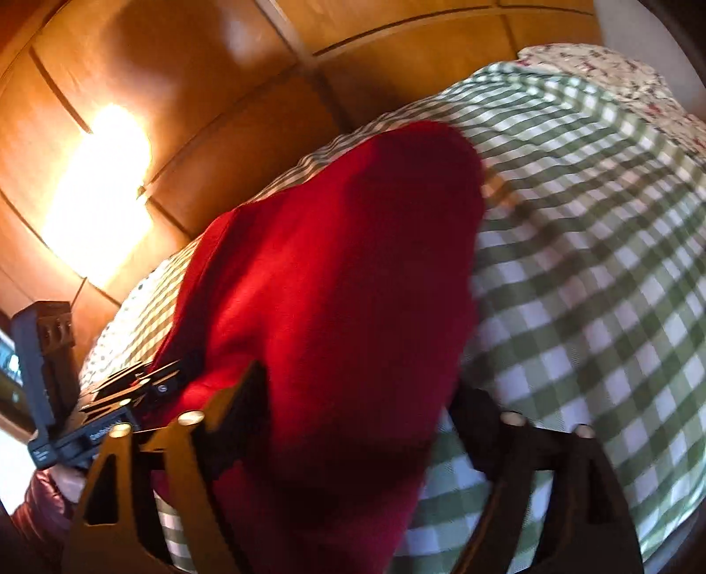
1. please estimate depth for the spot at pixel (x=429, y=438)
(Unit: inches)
It's about 3.2 in away.
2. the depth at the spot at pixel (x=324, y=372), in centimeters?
That's 8.8 cm.
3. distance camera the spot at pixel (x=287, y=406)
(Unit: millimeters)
88 mm or so.
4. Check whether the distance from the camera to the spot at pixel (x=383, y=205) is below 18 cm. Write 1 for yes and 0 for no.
1
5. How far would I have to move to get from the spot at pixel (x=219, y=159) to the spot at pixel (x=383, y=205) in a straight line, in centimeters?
roughly 44.0 cm
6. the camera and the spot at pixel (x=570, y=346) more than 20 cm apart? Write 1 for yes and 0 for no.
0
